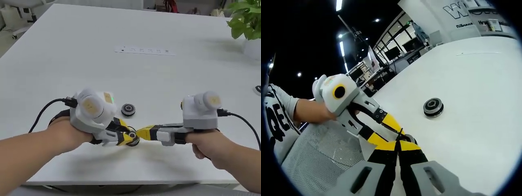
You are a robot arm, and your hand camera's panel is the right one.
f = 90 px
How do point column 338, row 118 and point column 387, row 108 compare, which is closer to the camera?
Answer:
point column 338, row 118
How far is it from point column 422, row 113 over to point column 407, row 74?
Answer:
37.1 centimetres
Depth ordering question: point column 347, row 66 in front of point column 407, row 74 relative to the camera? Answer yes or no.
Answer:
no
Range to point column 343, row 63?
Answer:
362.1 centimetres
please estimate depth for point column 422, row 113
Answer:
18.8 centimetres
